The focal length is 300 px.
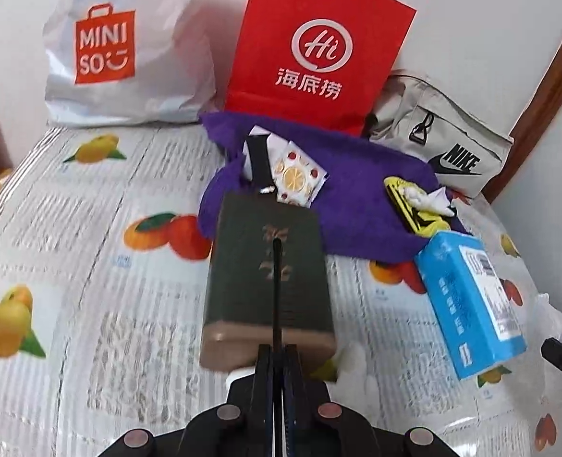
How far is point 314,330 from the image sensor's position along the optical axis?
6.40 inches

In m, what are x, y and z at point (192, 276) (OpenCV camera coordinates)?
(-0.073, 0.038, 0.234)

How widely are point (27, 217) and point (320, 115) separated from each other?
419mm

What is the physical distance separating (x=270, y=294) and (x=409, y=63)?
568 mm

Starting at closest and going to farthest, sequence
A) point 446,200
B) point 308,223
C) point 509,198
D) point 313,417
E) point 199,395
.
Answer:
1. point 313,417
2. point 199,395
3. point 308,223
4. point 446,200
5. point 509,198

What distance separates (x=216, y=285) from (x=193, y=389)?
76 mm

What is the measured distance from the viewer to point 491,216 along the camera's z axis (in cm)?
55.7

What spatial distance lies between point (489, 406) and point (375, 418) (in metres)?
0.17

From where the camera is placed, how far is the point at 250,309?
16.1cm

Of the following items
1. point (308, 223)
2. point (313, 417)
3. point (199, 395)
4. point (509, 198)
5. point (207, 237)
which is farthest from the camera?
point (509, 198)

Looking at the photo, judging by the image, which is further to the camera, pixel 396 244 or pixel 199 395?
pixel 396 244

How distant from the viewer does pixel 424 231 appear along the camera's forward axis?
0.34 m

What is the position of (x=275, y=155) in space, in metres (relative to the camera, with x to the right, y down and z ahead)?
(-0.005, -0.078, 0.312)

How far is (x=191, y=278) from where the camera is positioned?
232mm

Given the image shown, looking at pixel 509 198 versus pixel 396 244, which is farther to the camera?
pixel 509 198

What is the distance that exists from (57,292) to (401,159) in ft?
1.66

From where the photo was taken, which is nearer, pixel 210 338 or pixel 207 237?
pixel 210 338

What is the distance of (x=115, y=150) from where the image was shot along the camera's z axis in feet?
1.05

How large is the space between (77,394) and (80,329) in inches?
1.95

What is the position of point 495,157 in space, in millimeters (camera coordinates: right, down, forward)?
(458, -174, 502)

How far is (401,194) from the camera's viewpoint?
0.38 metres

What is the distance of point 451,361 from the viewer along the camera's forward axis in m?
0.25

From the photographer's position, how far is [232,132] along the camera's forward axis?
0.34 metres
